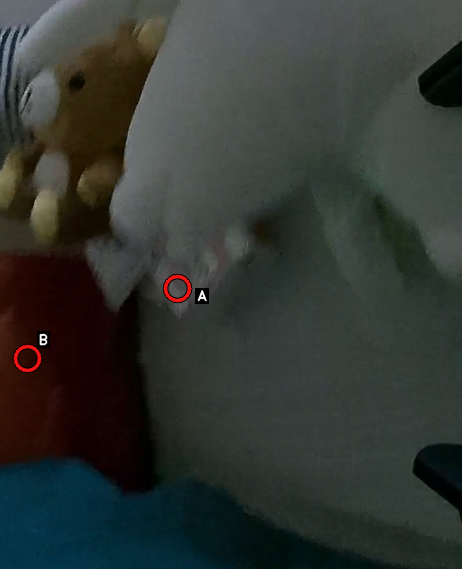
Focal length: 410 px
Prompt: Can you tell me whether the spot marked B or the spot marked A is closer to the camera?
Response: spot marked A

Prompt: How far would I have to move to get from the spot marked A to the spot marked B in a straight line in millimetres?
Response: 164

